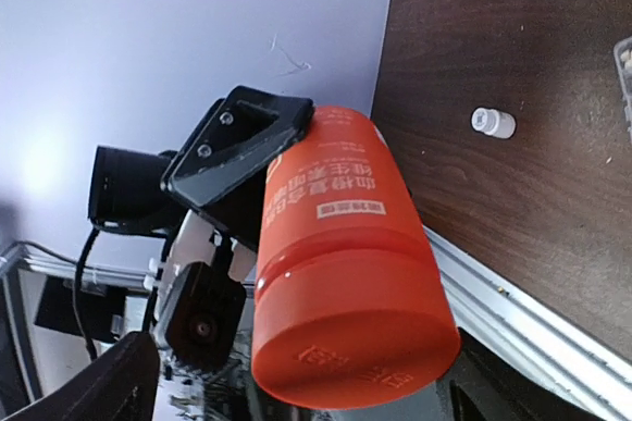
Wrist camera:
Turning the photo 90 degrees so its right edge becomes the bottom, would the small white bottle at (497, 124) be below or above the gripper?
Below

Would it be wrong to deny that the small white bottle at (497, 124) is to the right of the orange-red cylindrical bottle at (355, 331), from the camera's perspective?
Yes

